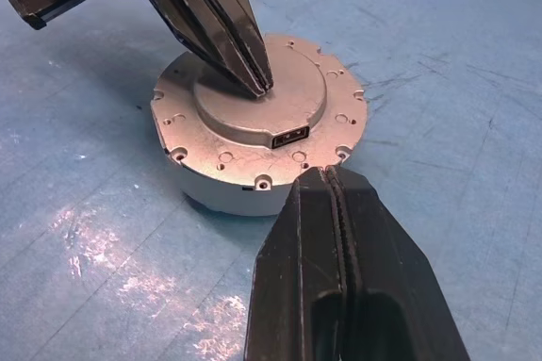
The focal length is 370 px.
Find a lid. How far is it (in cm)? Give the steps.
Position in the image: (257, 104)
Edge pixels: (159, 136), (362, 92)
Apparent size = sqrt((362 - 159)^2 + (136 - 92)^2) = 208 px
Real size ≈ 9.3 cm
Depth = focal length * real size / apparent size = 370 * 9.3 / 208 = 16.5 cm
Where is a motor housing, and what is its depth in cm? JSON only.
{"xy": [220, 191], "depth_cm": 14.5}
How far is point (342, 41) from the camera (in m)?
0.261
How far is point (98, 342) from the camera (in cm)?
13.5
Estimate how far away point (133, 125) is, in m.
0.197
